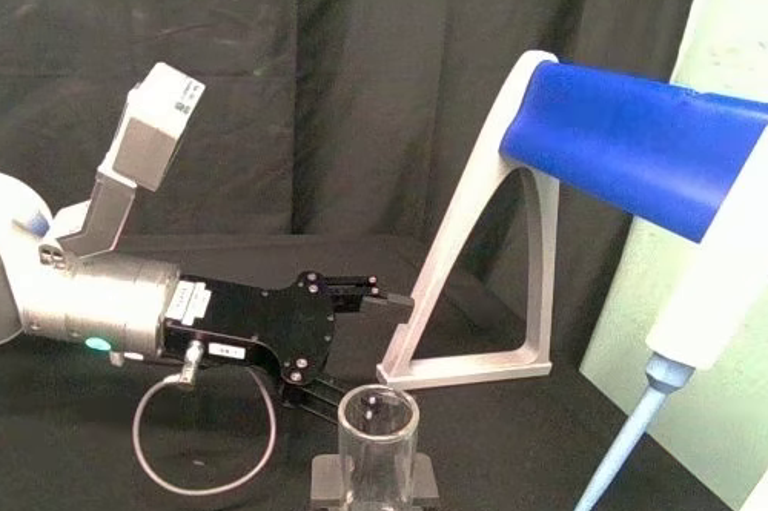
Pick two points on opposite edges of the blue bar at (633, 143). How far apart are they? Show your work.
True size ≈ 7.0 cm
Edge pixels: (607, 202), (661, 83)
Size in the image = sqrt((661 - 607)^2 + (202 - 83)^2) = 131 px
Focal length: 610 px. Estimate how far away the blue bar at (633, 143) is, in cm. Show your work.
Depth = focal length * true size / size in the image = 610 * 7.0 / 131 = 32.6 cm
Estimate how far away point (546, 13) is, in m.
0.76
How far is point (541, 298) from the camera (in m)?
0.53
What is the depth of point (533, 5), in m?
0.75
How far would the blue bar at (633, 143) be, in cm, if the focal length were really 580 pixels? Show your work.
Depth = focal length * true size / size in the image = 580 * 7.0 / 131 = 31.0 cm
